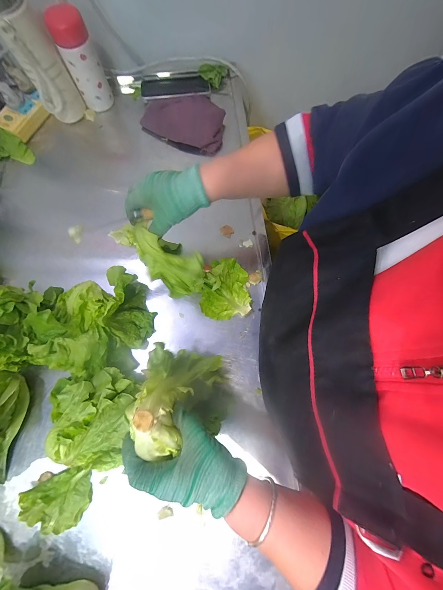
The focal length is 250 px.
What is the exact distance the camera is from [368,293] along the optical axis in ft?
0.652

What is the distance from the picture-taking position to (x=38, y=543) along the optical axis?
1.247ft

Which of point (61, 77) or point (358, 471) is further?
point (61, 77)

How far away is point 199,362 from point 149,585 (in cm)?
33.4

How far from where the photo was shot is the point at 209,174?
13.23 inches

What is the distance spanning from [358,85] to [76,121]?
756 millimetres

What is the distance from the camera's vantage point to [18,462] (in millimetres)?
409

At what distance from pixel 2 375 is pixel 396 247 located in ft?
1.770

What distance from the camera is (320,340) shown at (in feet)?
0.718

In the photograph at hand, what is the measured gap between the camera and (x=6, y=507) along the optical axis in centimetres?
39.3

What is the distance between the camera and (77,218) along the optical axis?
0.964 meters

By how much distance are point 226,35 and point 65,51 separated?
0.310 m

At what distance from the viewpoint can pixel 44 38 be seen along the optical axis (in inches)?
17.73

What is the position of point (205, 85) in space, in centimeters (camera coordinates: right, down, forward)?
(-4.0, -52.5, 62.8)

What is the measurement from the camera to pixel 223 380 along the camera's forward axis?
410 millimetres

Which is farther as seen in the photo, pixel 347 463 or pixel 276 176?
pixel 276 176

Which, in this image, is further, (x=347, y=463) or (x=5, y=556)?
(x=5, y=556)

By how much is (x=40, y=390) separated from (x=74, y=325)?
0.529ft

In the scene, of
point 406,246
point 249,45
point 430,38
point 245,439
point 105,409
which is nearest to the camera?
point 406,246

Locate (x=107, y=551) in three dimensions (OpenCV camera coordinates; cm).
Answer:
(-17.4, 39.3, 38.4)

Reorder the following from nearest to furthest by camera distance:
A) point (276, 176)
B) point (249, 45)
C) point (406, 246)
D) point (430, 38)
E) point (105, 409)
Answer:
point (406, 246) < point (276, 176) < point (105, 409) < point (249, 45) < point (430, 38)

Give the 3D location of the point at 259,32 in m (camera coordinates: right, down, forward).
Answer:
(0.067, -0.465, 0.443)

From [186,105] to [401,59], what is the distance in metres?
0.551
